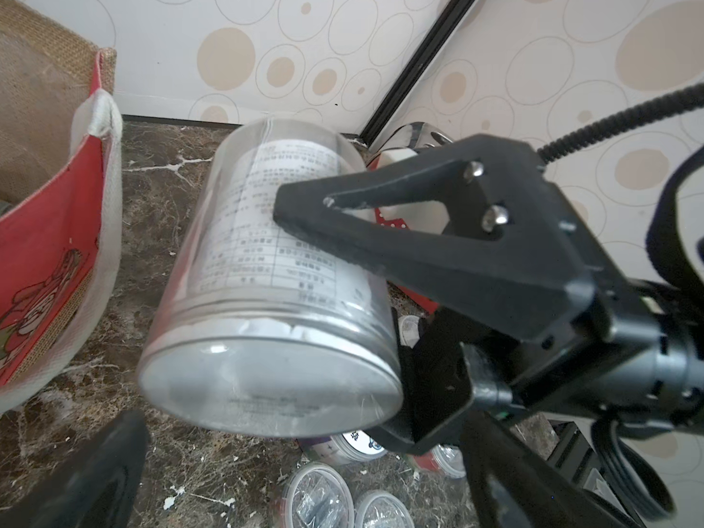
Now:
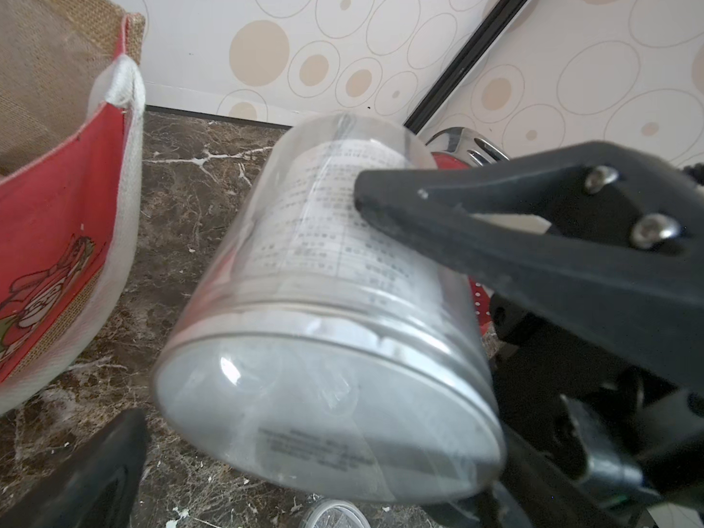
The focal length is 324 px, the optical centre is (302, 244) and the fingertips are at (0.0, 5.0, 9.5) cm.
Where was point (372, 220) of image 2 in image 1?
[286, 228]
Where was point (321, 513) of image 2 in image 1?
[302, 477]
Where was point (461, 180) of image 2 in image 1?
[363, 184]
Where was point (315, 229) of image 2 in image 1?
[254, 235]
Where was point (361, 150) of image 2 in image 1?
[298, 152]
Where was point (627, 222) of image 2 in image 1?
[481, 210]
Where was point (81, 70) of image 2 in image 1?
[58, 97]
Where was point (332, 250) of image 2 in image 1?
[269, 253]
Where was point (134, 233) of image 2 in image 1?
[118, 243]
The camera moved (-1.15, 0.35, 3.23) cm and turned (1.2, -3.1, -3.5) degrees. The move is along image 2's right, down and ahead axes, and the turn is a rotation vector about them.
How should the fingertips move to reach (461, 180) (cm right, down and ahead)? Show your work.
Same point in image 1: (363, 184)
Lens distortion: small
Without the rotation = (363, 184) rotated by (-1.2, 3.1, 3.5) degrees = (384, 195)
Shift in x = 384 - 461 = -77 px
Pixels from centre = 384 - 302 = 82 px
Depth = (focal length * move right - pixels from centre * move ahead) / shift = (324 * (-1.15) - 82 * 3.23) / (-77) = (-372.6 - 264.86) / (-77) = -637.46 / (-77) = 8.3 cm
Right of the camera = (x - centre x) * depth / focal length = (461 - 302) * 8.3 / 324 = 4.1 cm
Down from the camera = (y - centre y) * depth / focal length = (180 - 244) * 8.3 / 324 = -1.6 cm
Offset = (right, down, depth) - fingertips = (4.1, -1.6, 8.3) - (0.0, 5.0, 9.5) = (4.1, -6.6, -1.2) cm
Between the fingers? no
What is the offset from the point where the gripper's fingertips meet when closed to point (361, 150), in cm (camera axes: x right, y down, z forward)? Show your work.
Same point in image 1: (298, 152)
Lens distortion: small
Without the rotation = (298, 152) rotated by (-1.2, 3.1, 3.5) degrees = (321, 160)
Shift in x = 321 - 361 = -40 px
Pixels from centre = 321 - 302 = 19 px
Depth = (focal length * move right - pixels from centre * move ahead) / shift = (324 * (-1.15) - 19 * 3.23) / (-40) = (-372.6 - 61.37) / (-40) = -433.97 / (-40) = 10.8 cm
Right of the camera ~ 2.0 cm
Down from the camera ~ -2.9 cm
Offset = (right, down, depth) - fingertips = (2.0, -2.9, 10.8) - (0.0, 5.0, 9.5) = (2.0, -7.9, 1.3) cm
Between the fingers? no
